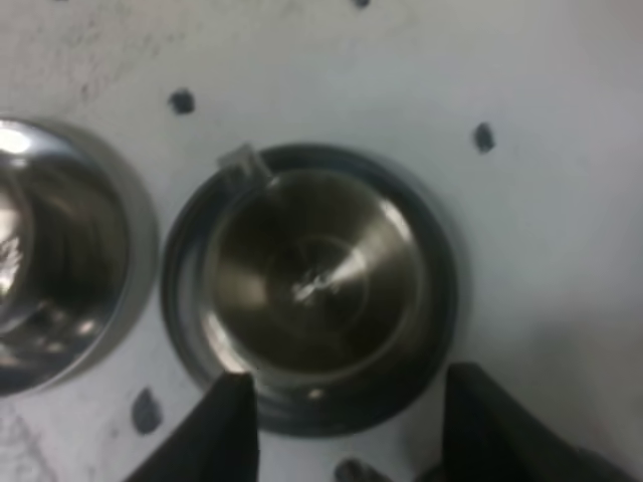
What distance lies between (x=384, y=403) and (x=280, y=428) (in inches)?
1.31

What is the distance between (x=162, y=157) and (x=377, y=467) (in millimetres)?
124

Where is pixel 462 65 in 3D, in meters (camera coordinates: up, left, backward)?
(0.062, -0.048, -0.215)

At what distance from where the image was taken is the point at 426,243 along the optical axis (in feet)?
0.635

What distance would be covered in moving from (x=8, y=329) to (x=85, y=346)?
0.023 m

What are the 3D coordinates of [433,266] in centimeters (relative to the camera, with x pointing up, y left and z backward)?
(-0.8, -3.4, -19.2)

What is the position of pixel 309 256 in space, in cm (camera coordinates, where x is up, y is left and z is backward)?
(-0.4, 0.4, -18.9)

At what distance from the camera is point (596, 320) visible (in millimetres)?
199

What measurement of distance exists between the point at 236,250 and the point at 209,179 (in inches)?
1.43

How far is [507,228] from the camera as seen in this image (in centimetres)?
20.5

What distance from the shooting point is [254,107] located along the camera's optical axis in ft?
0.696

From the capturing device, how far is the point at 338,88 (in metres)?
0.213

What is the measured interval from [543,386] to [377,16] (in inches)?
5.41

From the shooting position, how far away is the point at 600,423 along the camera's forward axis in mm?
194

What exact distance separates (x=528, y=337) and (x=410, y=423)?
0.047m

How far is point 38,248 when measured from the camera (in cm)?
17.5

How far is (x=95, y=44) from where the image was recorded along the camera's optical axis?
21.7cm

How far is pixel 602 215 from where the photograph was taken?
0.674 ft
